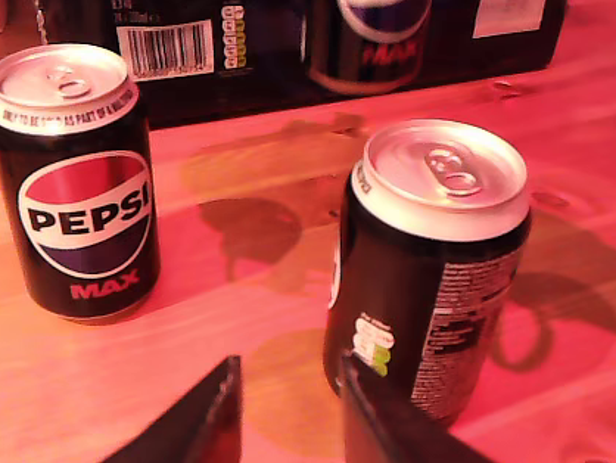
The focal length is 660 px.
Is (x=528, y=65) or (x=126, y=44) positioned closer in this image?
(x=126, y=44)

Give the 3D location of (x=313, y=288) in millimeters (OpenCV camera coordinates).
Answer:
(3, 29, 342)

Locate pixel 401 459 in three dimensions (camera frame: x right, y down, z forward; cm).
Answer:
(1.2, 3.0, 9.0)

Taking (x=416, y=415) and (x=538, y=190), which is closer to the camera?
(x=416, y=415)

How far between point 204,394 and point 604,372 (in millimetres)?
254

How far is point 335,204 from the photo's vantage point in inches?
15.74

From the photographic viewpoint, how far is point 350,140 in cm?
45.8

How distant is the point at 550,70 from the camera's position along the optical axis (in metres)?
0.564

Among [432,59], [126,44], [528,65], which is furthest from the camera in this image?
[528,65]

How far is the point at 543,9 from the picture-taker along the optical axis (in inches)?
20.71

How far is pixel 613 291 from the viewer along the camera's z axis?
0.355 m

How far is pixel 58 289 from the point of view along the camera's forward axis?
0.962 feet

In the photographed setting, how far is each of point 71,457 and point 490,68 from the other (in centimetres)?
42.7

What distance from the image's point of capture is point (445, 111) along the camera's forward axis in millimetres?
498

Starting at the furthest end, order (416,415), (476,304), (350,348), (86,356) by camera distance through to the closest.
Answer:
(86,356)
(350,348)
(476,304)
(416,415)

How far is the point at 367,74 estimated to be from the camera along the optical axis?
329mm

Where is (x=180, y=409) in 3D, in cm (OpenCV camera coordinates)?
(-2.0, 2.8, 10.5)

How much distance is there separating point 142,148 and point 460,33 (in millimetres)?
315

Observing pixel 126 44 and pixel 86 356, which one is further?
pixel 126 44

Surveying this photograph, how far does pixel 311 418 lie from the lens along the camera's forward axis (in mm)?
280

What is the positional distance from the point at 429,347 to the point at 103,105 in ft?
0.499

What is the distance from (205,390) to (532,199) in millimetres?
344

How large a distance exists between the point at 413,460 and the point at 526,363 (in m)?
0.241
